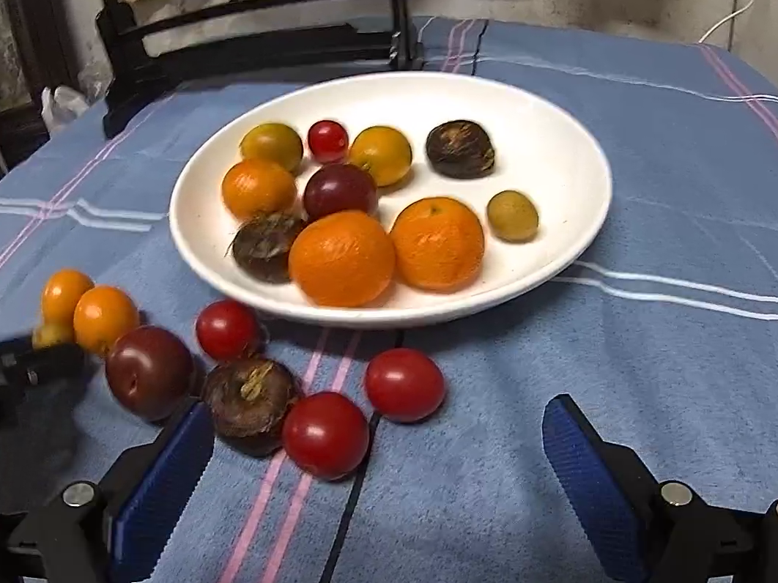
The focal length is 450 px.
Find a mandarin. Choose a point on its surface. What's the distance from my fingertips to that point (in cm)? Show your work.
Where the fingertips would meet: pixel (383, 401), depth ≈ 12.9 cm
Mandarin: pixel (342, 260), depth ≈ 17.9 cm
Forward = object depth − fingertip depth = 17.9 − 12.9 = 5.0 cm
Right of the fingertips ≈ -1.6 cm
Down from the fingertips ≈ -4.3 cm
Straight-line distance = √(forward² + right² + down²) = √(5.0² + (-1.6)² + (-4.3)²) = 6.8 cm
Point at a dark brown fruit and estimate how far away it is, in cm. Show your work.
Pixel: (460, 151)
Edge pixels: (425, 149), (493, 149)
Span in pixels = 493 − 425 = 68 px
Real span ≈ 4.1 cm
Distance = focal length × real span / span in pixels = 450 × 4.1 / 68 = 27.1 cm
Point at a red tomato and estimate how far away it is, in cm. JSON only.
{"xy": [326, 428], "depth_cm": 14.5}
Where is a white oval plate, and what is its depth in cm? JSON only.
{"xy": [546, 157], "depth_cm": 26.7}
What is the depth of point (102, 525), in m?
0.06
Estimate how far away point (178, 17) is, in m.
0.40
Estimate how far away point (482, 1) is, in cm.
90.1
